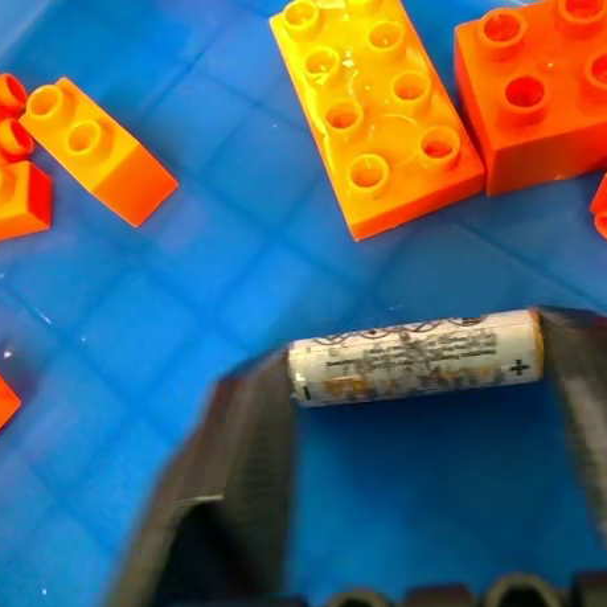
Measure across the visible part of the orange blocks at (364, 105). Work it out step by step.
Physical size ≈ 2.9 cm
Edge pixels: (310, 127), (438, 77)
Apparent size = √((438 - 310)² + (127 - 77)²) = 137 px
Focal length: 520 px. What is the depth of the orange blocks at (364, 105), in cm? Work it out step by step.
Depth = focal length · physical size / apparent size = 520 · 2.9 / 137 = 11.0 cm
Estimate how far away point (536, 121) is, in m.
0.10
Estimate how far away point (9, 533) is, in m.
0.12
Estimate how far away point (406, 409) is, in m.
0.10
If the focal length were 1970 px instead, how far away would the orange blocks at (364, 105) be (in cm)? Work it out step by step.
Depth = focal length · physical size / apparent size = 1970 · 2.9 / 137 = 41.7 cm
